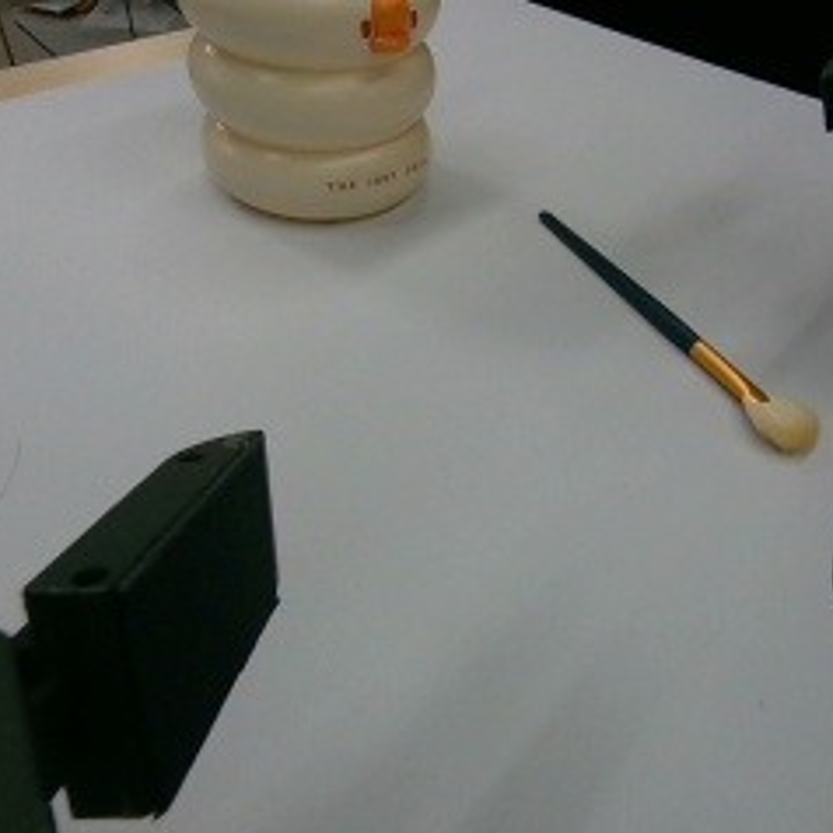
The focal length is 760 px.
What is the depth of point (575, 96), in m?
0.467
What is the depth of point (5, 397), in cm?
24.1
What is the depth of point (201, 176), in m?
0.356
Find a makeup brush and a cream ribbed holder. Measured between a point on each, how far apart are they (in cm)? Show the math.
Makeup brush: at (782, 418), depth ≈ 25.8 cm
Cream ribbed holder: at (309, 68), depth ≈ 28.3 cm
Gap in the image plane ≈ 21.2 cm
Depth gap = 28.3 - 25.8 = 2.5 cm
Straight-line distance = √(gap in the image plane² + depth gap²) = √(21.2² + 2.5²) = 21.3 cm
